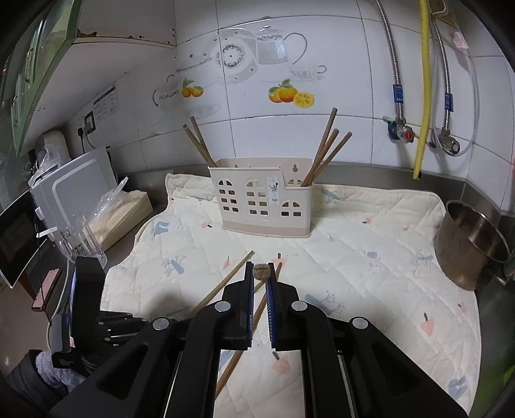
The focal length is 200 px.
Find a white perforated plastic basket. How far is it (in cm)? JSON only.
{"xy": [261, 198], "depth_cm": 35.8}
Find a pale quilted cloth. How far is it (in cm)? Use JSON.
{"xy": [367, 260], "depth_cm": 30.3}
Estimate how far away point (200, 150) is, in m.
0.337
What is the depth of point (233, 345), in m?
0.061
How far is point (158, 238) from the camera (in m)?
0.427
